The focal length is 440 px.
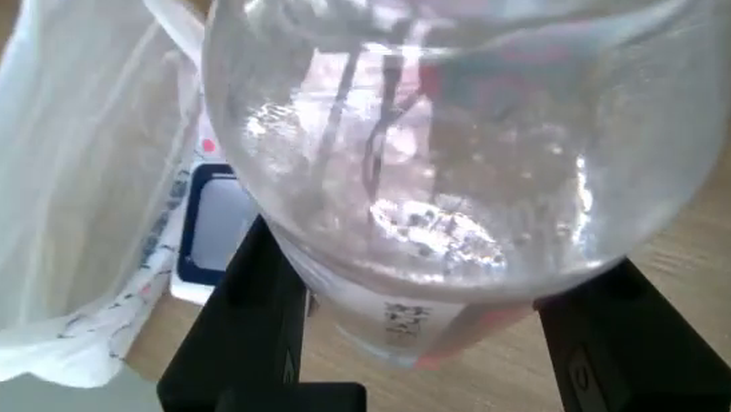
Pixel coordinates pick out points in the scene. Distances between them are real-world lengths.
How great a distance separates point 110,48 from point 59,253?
0.19m

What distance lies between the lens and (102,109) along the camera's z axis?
1.282ft

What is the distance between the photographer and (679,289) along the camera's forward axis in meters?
0.26

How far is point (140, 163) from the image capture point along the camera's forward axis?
436mm

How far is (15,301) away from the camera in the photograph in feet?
1.21

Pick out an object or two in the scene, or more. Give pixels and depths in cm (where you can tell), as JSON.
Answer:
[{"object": "scanner", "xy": [215, 226], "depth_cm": 31.8}, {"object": "bag", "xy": [56, 194], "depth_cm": 38.5}, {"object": "bottle", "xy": [468, 154]}]

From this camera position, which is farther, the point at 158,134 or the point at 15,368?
the point at 158,134

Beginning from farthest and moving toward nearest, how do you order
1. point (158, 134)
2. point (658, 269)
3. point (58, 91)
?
point (158, 134), point (58, 91), point (658, 269)

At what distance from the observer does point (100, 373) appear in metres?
0.36

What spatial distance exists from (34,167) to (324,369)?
284mm

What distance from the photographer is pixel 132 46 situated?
0.39 metres

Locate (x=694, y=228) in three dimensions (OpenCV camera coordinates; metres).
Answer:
(0.205, 0.014, 0.268)

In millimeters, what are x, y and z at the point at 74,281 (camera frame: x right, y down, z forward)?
(-262, 68, 398)

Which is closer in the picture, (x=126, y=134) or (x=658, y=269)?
(x=658, y=269)

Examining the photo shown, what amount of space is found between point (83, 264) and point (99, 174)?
83 mm

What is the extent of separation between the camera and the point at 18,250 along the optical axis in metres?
0.37

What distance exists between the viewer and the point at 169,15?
1.099 ft

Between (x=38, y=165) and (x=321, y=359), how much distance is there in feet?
0.91
